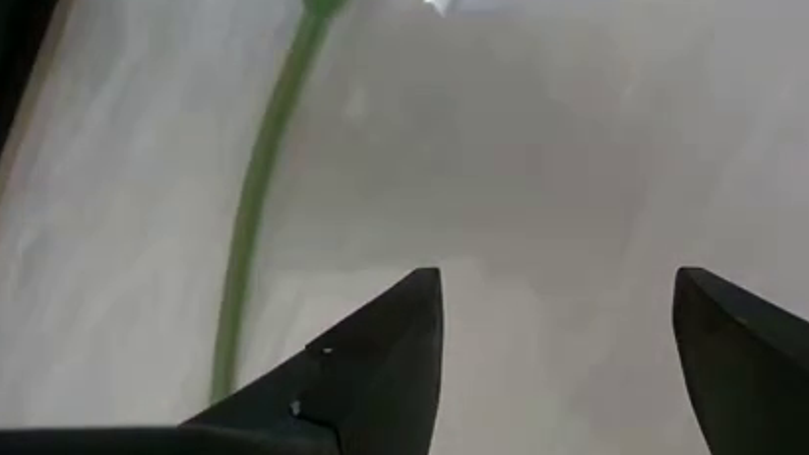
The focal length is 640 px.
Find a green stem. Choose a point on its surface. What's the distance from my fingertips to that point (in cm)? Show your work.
Where the fingertips would meet: pixel (559, 300), depth ≈ 11.0 cm
Green stem: pixel (308, 38), depth ≈ 13.9 cm
Ahead = object depth - fingertip depth = 13.9 - 11.0 = 2.9 cm
Right of the fingertips ≈ -5.2 cm
Down from the fingertips ≈ -5.2 cm
Straight-line distance = sqrt(ahead^2 + right^2 + down^2) = sqrt(2.9^2 + (-5.2)^2 + (-5.2)^2) = 7.9 cm
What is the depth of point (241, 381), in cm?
15.3
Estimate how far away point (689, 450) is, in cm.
16.2
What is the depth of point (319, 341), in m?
0.08
